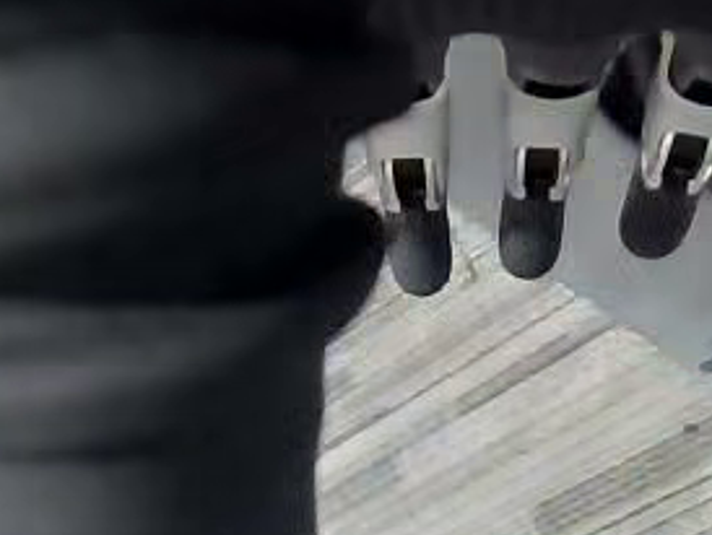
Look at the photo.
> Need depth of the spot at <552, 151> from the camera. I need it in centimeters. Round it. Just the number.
16
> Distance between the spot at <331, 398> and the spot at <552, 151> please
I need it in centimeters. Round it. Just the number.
61
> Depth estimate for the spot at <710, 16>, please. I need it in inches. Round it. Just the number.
3
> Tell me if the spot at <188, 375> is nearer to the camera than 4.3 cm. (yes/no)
No
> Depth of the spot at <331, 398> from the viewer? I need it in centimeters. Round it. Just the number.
75
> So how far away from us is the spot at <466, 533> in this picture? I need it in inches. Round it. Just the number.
25
